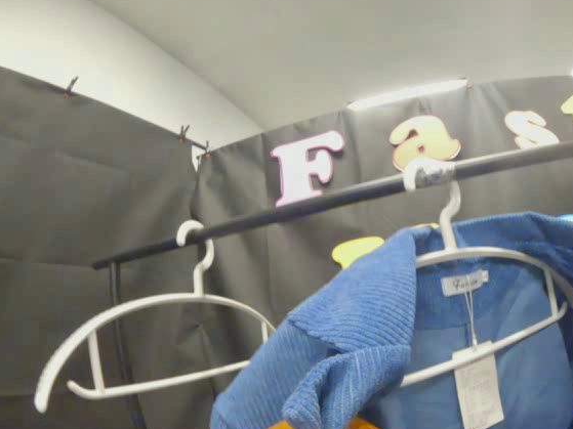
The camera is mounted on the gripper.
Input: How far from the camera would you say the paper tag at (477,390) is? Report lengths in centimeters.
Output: Roughly 20.2 centimeters
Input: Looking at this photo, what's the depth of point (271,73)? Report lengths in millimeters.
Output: Roughly 2460 millimeters
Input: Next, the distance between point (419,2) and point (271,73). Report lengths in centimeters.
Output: Roughly 133.2 centimeters
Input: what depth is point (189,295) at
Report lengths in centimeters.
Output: Roughly 34.1 centimeters
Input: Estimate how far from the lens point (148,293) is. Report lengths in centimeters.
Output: Roughly 96.5 centimeters
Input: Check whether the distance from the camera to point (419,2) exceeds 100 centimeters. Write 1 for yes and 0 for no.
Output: 1
